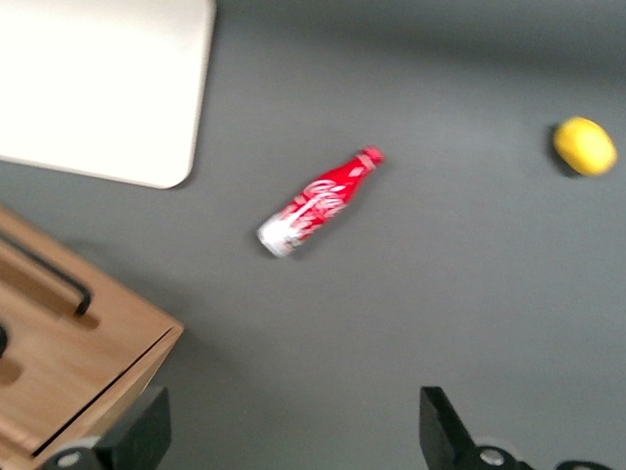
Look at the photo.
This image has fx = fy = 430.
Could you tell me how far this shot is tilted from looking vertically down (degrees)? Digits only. 8
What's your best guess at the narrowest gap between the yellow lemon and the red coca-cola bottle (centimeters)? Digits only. 23.6
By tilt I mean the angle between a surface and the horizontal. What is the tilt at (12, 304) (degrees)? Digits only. 86
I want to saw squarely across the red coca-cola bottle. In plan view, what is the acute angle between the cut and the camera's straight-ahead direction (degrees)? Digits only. 41
